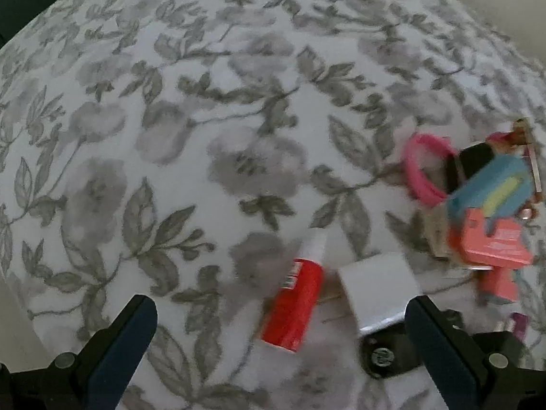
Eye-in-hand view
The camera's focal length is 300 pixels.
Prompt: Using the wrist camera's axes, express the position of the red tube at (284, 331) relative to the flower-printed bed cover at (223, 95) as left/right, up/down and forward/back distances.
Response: right by 1.9 in, down by 6.3 in, back by 3.1 in

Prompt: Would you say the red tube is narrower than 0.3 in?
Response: no

